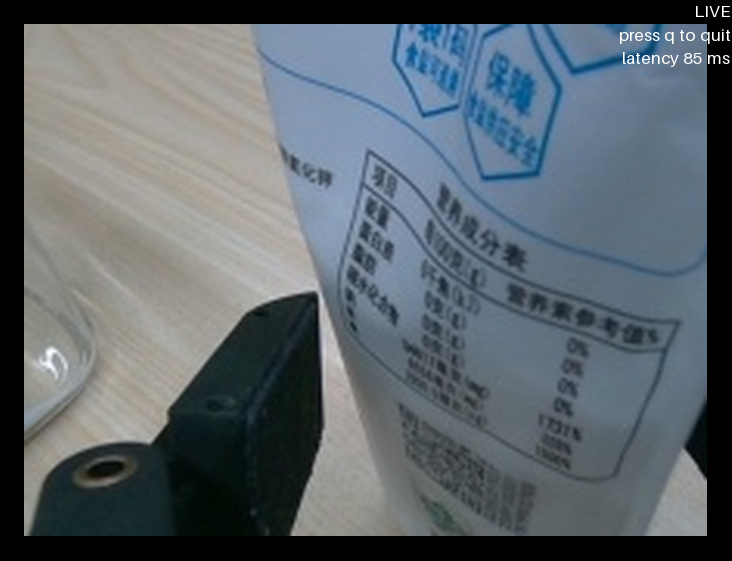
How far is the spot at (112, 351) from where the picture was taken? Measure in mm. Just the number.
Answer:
207
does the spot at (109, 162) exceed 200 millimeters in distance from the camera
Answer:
Yes.
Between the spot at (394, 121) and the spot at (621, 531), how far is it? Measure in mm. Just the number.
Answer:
45
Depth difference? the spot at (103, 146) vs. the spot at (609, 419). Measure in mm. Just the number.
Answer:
225
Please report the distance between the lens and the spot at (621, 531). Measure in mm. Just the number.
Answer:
64
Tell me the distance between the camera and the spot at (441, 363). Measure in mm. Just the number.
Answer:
62
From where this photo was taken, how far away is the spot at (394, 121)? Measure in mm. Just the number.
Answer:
56
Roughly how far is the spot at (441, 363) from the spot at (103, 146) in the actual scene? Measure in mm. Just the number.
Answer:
250
